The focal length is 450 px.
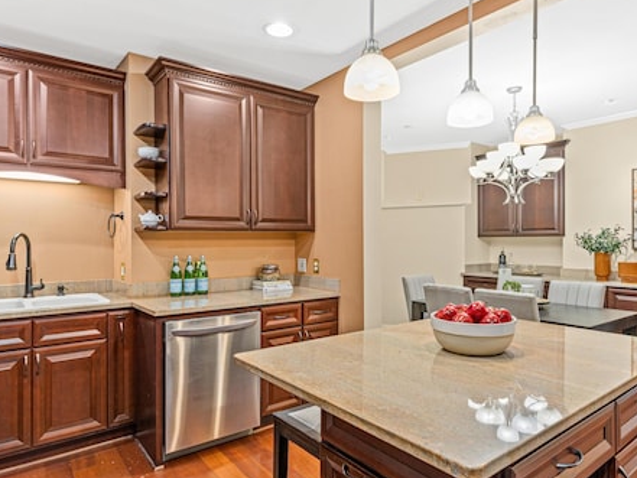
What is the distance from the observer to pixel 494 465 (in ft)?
2.68

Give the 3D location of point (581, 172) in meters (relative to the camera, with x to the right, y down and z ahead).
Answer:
(2.82, -0.71, 4.80)

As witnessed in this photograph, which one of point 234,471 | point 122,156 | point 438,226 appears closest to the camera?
point 234,471

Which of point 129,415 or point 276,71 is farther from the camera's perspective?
point 276,71

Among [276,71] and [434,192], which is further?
[434,192]

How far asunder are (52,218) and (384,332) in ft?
8.19

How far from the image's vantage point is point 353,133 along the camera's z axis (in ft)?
10.9

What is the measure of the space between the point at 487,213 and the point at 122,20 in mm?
4478

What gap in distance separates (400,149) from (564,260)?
96.8 inches

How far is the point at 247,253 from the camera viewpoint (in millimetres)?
3708

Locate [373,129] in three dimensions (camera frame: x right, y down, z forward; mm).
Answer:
(401, -789, 3296)

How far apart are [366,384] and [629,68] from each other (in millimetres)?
3518

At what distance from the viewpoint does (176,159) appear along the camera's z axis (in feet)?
10.1

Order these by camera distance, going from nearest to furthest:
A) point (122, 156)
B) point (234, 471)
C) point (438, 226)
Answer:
1. point (234, 471)
2. point (122, 156)
3. point (438, 226)

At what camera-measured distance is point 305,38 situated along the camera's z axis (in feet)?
9.57

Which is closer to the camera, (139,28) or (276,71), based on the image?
(139,28)

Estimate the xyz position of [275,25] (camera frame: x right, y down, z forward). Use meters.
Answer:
(-0.25, -1.26, 2.75)

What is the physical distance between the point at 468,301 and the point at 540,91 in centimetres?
204

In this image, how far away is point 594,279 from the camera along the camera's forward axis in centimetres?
455

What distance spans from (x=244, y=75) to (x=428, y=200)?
124 inches

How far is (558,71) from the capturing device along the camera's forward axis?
3.50m

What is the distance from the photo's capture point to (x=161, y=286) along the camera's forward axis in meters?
3.25

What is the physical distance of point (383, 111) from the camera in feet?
14.9
